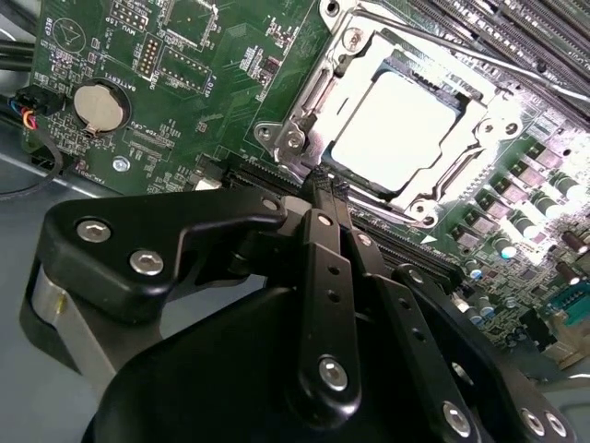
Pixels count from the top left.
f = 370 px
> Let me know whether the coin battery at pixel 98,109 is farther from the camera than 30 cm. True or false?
false
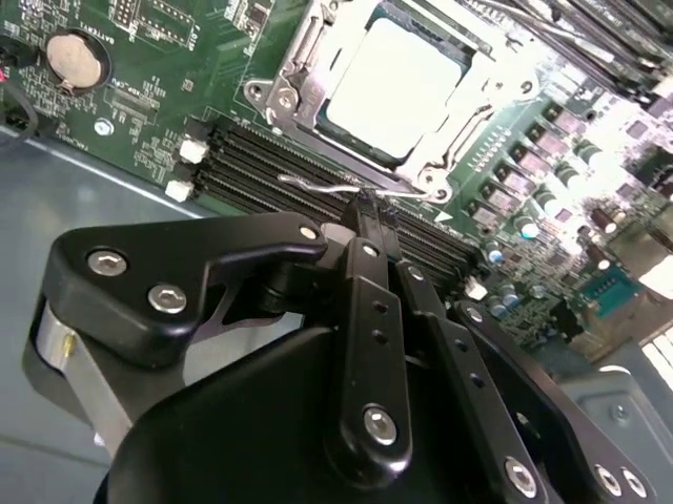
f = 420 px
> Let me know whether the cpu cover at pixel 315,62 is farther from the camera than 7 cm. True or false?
true
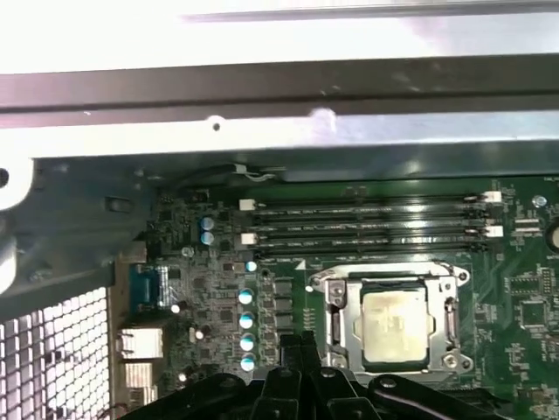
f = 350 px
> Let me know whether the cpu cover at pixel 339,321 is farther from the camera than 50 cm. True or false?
false
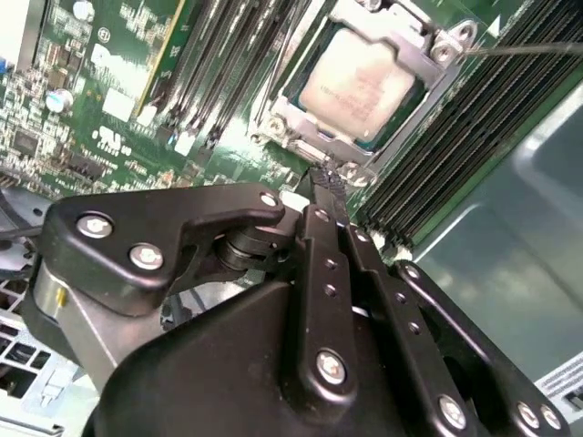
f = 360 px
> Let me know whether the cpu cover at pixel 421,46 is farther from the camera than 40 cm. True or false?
false
